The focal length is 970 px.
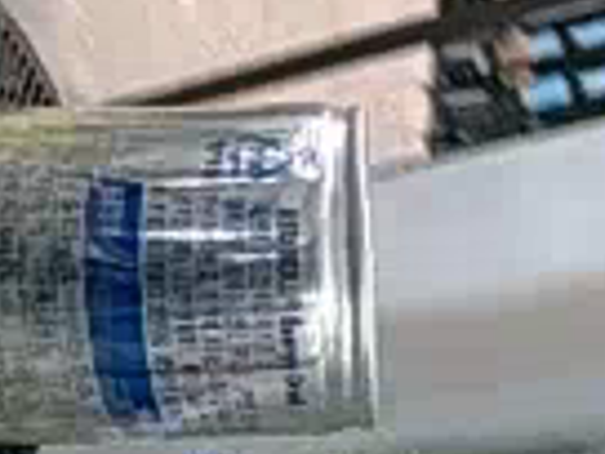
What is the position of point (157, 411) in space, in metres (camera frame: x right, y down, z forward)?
(-0.021, 0.027, 0.141)

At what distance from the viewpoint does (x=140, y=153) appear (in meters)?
0.149

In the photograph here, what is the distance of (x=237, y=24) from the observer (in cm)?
204.5

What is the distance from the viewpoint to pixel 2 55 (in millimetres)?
173

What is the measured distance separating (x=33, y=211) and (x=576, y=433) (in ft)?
0.606

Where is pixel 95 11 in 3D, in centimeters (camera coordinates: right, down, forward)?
(-30.3, -31.8, 146.1)

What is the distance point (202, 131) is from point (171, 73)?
1550 millimetres

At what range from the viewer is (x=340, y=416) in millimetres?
141

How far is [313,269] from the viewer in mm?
140

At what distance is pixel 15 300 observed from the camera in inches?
5.46

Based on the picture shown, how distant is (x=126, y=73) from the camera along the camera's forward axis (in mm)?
1512

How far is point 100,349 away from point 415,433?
151mm

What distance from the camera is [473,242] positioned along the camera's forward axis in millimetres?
217

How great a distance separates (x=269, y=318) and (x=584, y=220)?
0.098 meters

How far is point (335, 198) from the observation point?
0.475 ft

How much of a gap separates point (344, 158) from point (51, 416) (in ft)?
0.190

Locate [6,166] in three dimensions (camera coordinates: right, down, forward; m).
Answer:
(-0.044, -0.009, 0.146)
